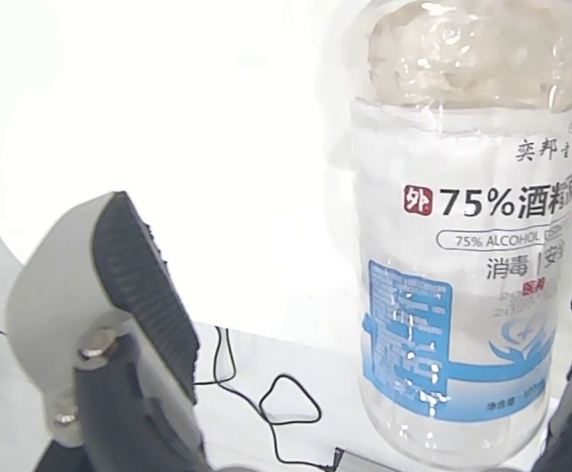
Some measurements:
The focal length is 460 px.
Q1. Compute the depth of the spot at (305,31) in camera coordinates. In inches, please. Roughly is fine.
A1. 6

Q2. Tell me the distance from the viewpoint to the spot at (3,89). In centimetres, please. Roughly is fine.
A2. 26

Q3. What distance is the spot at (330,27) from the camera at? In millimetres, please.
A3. 159

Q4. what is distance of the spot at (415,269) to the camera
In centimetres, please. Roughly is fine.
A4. 11

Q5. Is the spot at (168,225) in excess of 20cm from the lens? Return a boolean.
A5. true

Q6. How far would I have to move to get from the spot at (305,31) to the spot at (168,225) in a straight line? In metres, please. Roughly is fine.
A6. 0.12

